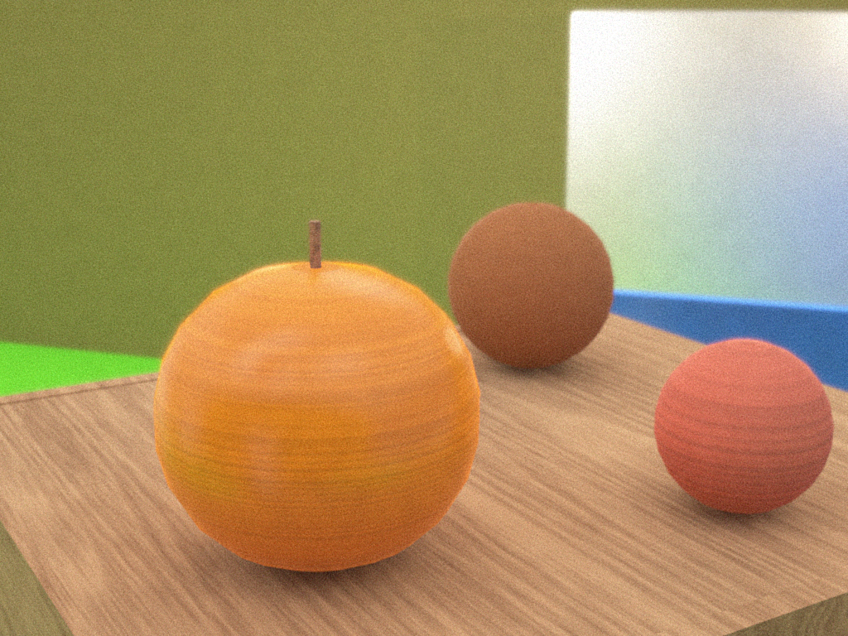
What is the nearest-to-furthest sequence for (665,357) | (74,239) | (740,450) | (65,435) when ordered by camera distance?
(740,450) < (65,435) < (665,357) < (74,239)

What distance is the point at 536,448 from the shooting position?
34.5cm

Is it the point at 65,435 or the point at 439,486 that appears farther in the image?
the point at 65,435

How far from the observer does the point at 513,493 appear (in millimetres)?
314

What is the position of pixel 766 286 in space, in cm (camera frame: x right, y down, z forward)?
(80.1, -7.3, 284.6)

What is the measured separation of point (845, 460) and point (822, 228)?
2576 millimetres

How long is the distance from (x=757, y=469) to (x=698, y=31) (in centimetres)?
262.6

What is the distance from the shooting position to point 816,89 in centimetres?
270.8

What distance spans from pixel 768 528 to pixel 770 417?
0.031 metres

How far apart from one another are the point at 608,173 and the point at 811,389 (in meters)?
2.659

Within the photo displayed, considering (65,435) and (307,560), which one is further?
(65,435)

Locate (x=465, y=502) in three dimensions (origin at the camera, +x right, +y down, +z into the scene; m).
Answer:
(0.011, 0.047, 0.308)

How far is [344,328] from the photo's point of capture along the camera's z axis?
243mm

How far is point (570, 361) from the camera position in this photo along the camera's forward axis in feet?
1.405

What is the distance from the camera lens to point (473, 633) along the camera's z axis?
0.802 feet

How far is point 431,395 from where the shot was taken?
0.247 metres

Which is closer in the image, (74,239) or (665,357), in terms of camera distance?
(665,357)

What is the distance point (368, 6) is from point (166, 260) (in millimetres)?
1243

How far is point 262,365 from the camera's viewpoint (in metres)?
0.240

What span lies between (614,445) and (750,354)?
6.9cm

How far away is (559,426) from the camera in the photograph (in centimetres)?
36.3

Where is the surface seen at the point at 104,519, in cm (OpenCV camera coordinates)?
(-7.8, 4.9, 29.7)

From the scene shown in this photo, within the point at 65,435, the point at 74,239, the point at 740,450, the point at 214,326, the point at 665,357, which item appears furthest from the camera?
the point at 74,239
